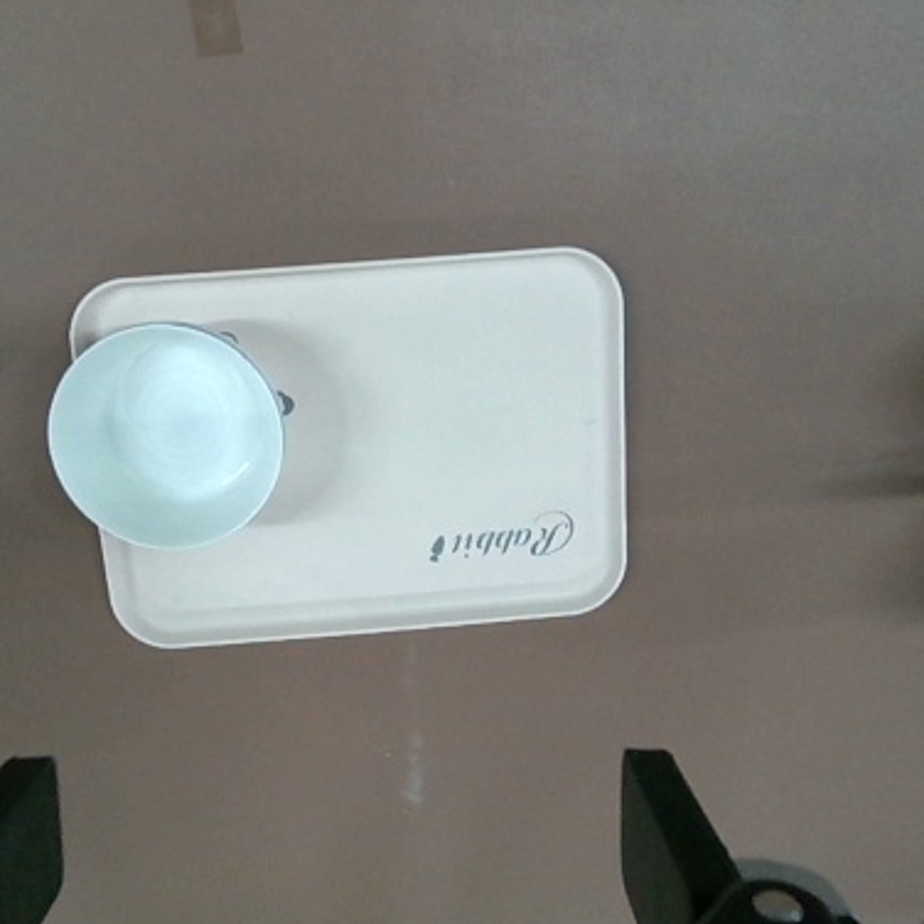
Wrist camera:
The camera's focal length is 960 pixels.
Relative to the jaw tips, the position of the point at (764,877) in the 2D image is lower.
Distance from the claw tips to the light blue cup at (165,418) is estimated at 15 inches.
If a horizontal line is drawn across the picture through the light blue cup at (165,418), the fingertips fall below it.
